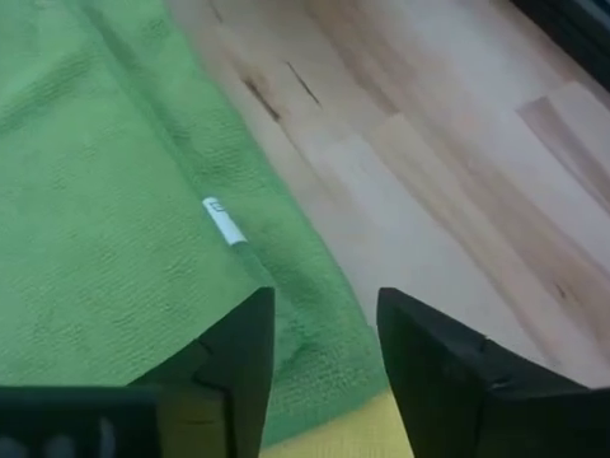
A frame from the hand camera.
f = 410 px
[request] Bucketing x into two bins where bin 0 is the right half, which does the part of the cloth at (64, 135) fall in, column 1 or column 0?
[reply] column 1
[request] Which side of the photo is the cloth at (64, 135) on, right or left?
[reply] left
